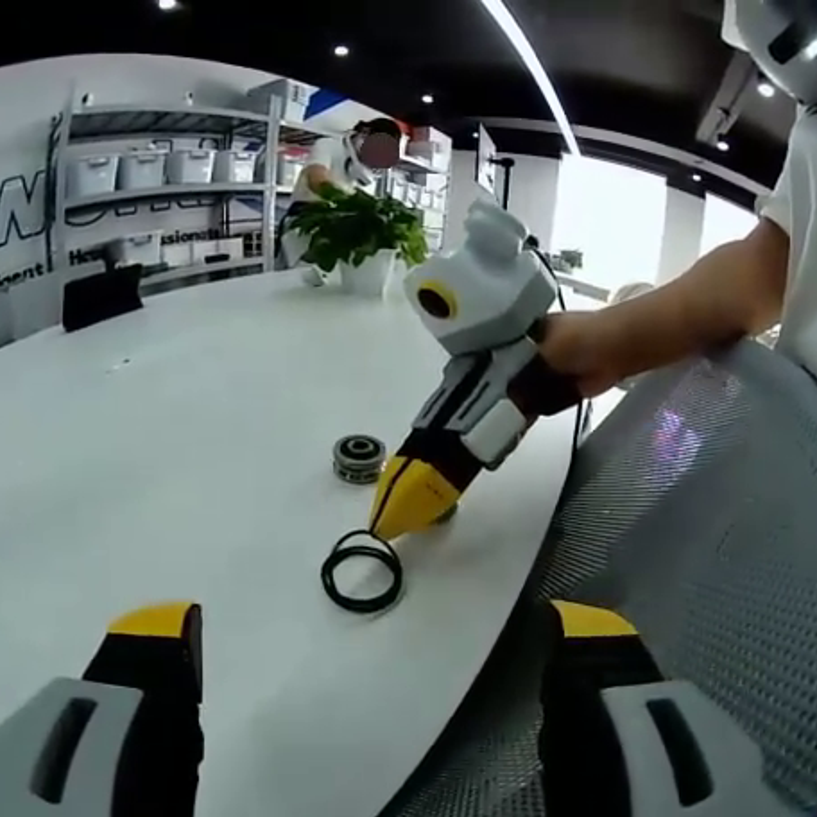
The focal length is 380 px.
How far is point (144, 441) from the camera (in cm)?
30.7
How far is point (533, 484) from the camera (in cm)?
30.0
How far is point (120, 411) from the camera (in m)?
0.353
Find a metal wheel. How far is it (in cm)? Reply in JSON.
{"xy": [359, 459], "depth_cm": 28.0}
